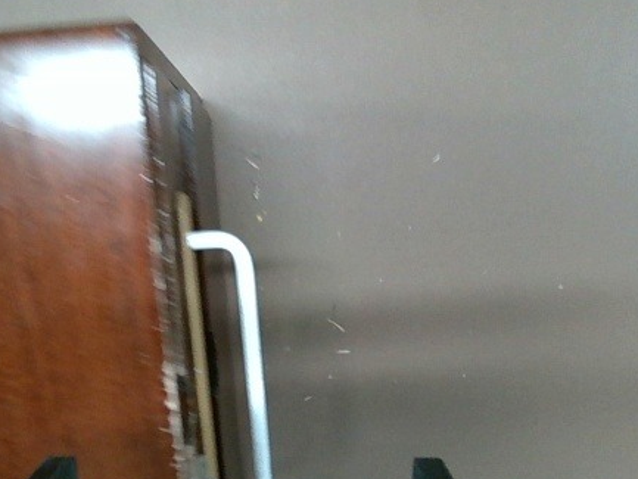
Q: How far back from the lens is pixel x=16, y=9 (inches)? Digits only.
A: 16.2
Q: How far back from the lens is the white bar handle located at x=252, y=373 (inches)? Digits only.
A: 11.6
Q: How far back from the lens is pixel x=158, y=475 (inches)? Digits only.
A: 9.5
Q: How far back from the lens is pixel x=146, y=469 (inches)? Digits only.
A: 9.4
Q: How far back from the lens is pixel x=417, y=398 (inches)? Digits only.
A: 18.2
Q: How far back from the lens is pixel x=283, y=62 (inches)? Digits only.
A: 16.9
